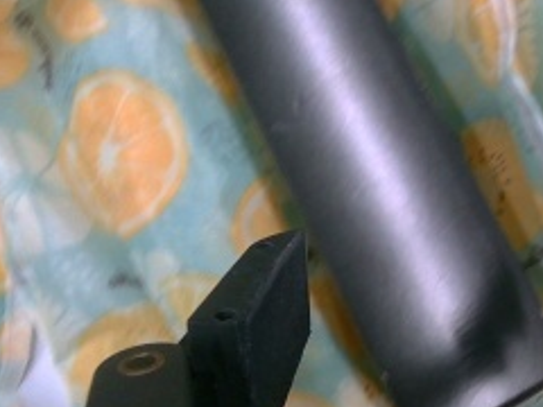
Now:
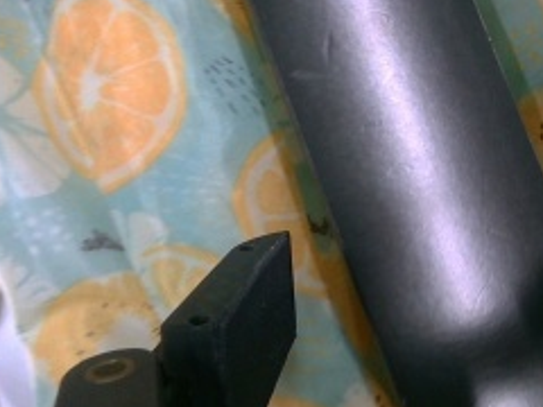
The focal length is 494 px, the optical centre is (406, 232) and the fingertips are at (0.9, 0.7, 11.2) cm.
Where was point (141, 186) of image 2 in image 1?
[155, 229]
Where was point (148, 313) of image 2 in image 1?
[165, 335]
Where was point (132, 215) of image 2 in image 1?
[148, 254]
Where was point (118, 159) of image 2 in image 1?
[135, 209]
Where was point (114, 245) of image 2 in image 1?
[134, 281]
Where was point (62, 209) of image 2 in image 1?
[89, 254]
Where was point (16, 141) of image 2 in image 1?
[50, 203]
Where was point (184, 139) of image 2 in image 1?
[188, 186]
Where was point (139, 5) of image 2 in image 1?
[145, 86]
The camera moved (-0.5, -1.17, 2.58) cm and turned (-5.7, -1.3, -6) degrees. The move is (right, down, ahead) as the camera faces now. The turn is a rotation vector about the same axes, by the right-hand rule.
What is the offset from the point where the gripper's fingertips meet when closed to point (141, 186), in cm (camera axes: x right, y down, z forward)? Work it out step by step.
Same point in image 1: (155, 229)
Lens distortion: small
Without the rotation = (155, 229) rotated by (5.7, 1.3, 6) degrees = (171, 154)
Parallax in y = 154 − 186 = -32 px
Pixels from centre = 154 − 232 = -78 px
Depth = (focal length × move down − pixels from centre × move ahead) ÷ parallax = (494 × (-1.17) − (-78) × 2.58) ÷ (-32) = (-577.98 − (-201.24)) ÷ (-32) = -376.74 ÷ (-32) = 11.8 cm
Right of the camera = (x − centre x) × depth ÷ focal length = (141 − 406) × 11.8 ÷ 494 = -6.3 cm
Down from the camera = (y − centre y) × depth ÷ focal length = (186 − 232) × 11.8 ÷ 494 = -1.1 cm
Offset = (right, down, depth) − fingertips = (-6.3, -1.1, 11.8) − (0.9, 0.7, 11.2) = (-7.2, -1.8, 0.6) cm
Between the fingers? no
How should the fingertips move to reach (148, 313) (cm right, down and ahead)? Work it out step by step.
Same point in image 1: (165, 335)
Lens distortion: small
Without the rotation = (165, 335) rotated by (5.7, 1.3, 6) degrees = (175, 259)
Parallax in y = 259 − 313 = -54 px
Pixels from centre = 259 − 232 = 27 px
Depth = (focal length × move down − pixels from centre × move ahead) ÷ parallax = (494 × (-1.17) − 27 × 2.58) ÷ (-54) = (-577.98 − 69.66) ÷ (-54) = -647.64 ÷ (-54) = 12.0 cm
Right of the camera = (x − centre x) × depth ÷ focal length = (148 − 406) × 12.0 ÷ 494 = -6.3 cm
Down from the camera = (y − centre y) × depth ÷ focal length = (313 − 232) × 12.0 ÷ 494 = 2.0 cm
Offset = (right, down, depth) − fingertips = (-6.3, 2.0, 12.0) − (0.9, 0.7, 11.2) = (-7.2, 1.3, 0.8) cm
Between the fingers? no
